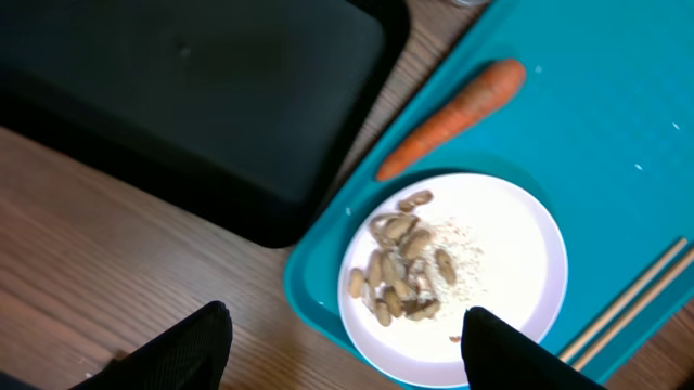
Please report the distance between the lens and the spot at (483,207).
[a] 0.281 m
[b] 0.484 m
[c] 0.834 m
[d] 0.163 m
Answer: a
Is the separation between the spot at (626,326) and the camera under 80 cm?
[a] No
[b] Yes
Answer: b
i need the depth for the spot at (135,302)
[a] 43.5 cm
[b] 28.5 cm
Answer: b
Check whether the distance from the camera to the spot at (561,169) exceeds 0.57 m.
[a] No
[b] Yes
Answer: a
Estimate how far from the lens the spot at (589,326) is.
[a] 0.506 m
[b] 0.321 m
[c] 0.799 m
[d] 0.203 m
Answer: b
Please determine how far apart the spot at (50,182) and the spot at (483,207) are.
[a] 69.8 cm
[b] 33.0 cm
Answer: b
